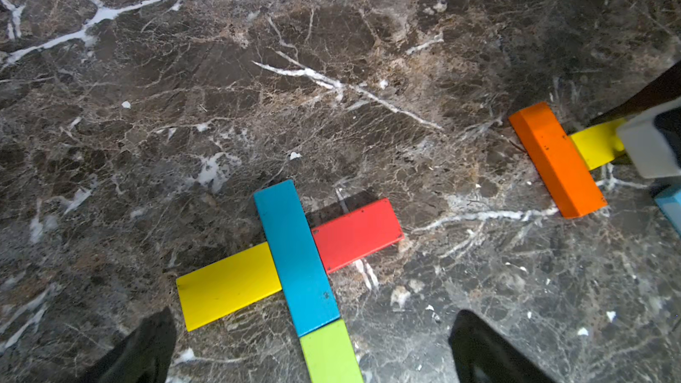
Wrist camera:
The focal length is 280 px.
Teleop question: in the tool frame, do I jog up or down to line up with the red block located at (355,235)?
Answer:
In the end effector's frame, pointing straight at the red block located at (355,235) requires the gripper to move down.
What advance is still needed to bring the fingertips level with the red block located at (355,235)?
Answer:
Along the gripper's pointing direction, the red block located at (355,235) lies ahead of the fingertips by 9.0cm.
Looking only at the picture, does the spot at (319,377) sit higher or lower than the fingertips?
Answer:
The spot at (319,377) is lower in the picture.
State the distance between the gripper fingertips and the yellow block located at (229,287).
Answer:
From the end effector fingertips to the yellow block located at (229,287) it is 9.7cm.
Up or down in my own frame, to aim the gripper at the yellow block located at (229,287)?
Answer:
In gripper coordinates, pointing straight at the yellow block located at (229,287) requires the gripper to move down.
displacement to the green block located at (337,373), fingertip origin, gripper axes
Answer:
Relative to the gripper's fingertips, the green block located at (337,373) is positioned 1.8cm to the right, 9.3cm down and 3.6cm forward.
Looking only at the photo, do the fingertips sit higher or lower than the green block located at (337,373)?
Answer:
In the photo, the fingertips appear higher than the green block located at (337,373).
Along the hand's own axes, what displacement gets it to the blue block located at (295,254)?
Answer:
The TCP reaches the blue block located at (295,254) after a tool-frame translation of 0.8cm to the left, 4.6cm down and 7.8cm forward.
